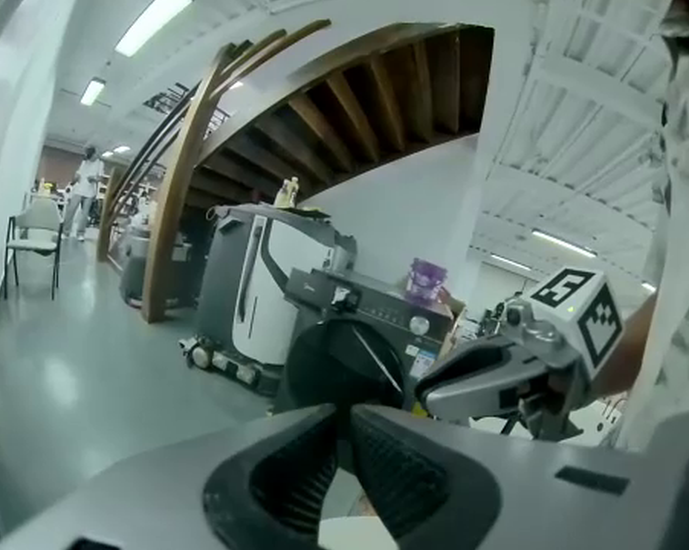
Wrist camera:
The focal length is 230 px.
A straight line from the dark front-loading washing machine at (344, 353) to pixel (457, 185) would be 2.11 meters long.
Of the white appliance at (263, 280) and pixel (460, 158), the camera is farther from pixel (460, 158).
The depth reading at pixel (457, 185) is 2.14 meters.
